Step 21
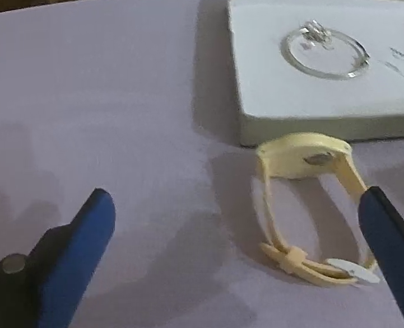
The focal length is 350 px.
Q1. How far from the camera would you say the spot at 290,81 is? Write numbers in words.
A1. Twenty-four centimetres

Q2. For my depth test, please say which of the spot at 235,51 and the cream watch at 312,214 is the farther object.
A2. The spot at 235,51

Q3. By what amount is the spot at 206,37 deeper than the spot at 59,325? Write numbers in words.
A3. Twenty-one centimetres

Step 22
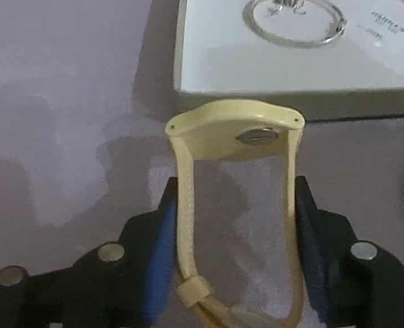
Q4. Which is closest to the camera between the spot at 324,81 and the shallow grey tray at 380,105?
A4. The shallow grey tray at 380,105

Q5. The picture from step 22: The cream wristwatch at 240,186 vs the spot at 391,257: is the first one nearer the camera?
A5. No

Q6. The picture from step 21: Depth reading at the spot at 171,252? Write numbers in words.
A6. Seventeen centimetres

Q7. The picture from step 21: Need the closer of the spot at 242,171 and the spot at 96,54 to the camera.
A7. The spot at 242,171

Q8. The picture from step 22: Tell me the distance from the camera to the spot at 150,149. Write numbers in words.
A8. Seventeen centimetres

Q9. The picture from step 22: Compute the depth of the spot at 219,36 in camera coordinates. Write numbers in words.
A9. Twenty-one centimetres

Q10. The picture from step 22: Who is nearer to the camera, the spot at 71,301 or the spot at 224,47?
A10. The spot at 71,301

